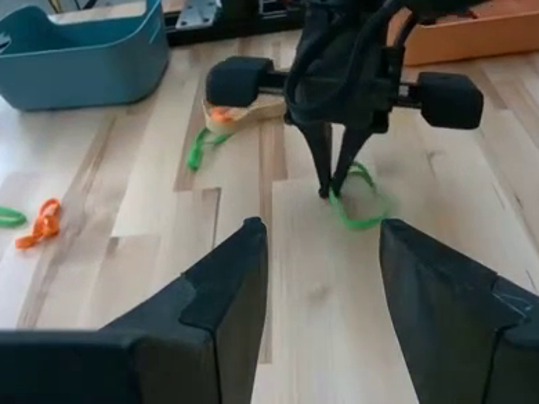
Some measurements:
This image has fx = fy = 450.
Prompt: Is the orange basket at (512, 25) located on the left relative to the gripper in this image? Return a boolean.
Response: false

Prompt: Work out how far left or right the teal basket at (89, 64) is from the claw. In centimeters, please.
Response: left 21.2 cm

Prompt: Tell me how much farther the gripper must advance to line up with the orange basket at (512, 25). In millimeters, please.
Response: 368 mm

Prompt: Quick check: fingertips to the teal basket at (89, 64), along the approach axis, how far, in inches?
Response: 14.4 in

